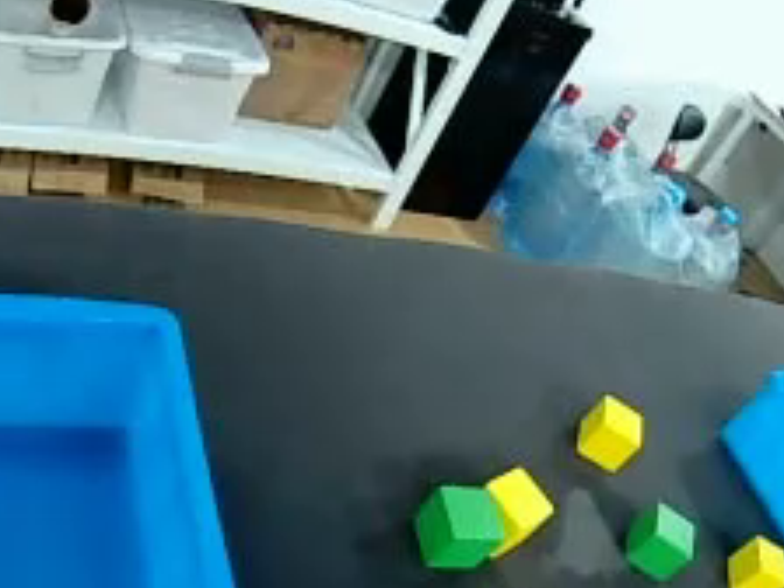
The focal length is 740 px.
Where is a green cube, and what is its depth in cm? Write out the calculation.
Pixel: (460, 523)
Endpoints: (414, 528), (502, 528)
Span in the image = 502 − 414 = 88 px
Physical span ≈ 4.2 cm
Distance = focal length × physical span / span in the image = 740 × 4.2 / 88 = 35.3 cm
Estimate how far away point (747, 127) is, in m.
2.485
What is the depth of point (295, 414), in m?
0.382
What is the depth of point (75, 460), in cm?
30.9
